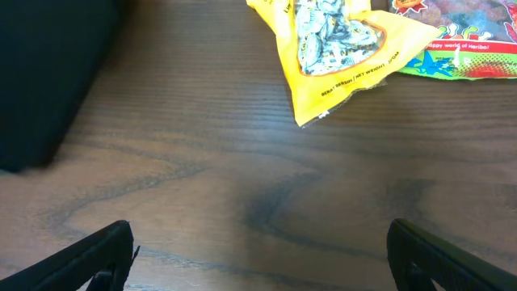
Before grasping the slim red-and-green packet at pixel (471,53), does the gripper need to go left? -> no
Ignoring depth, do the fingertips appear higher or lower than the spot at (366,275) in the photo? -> The fingertips are higher in the photo.
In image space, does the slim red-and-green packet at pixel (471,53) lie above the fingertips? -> Yes.
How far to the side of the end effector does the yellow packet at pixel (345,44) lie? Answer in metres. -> It comes to 0.063 m to the right.
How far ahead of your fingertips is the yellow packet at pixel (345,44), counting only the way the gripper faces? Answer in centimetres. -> About 12.8 cm, forward only.
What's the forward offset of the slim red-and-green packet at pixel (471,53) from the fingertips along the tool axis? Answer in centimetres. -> The slim red-and-green packet at pixel (471,53) is 14.0 cm ahead.
